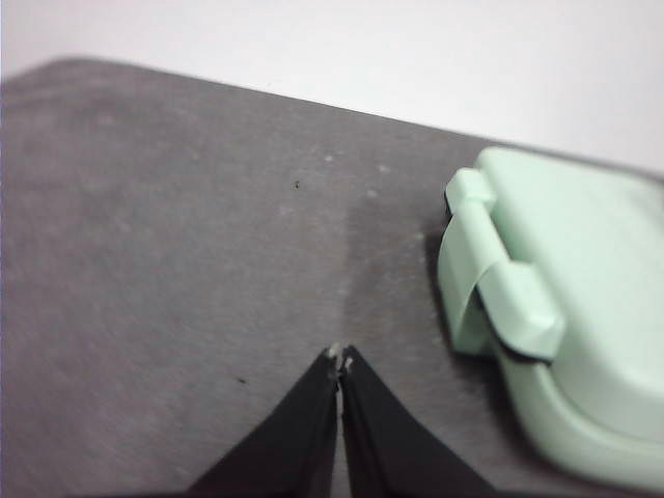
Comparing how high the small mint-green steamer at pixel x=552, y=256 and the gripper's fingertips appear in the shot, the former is higher.
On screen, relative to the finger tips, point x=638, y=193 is higher.
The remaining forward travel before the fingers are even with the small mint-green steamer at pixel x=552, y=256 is 4.9 inches.
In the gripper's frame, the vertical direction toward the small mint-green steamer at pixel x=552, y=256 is down.
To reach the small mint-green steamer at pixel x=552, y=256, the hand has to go right.
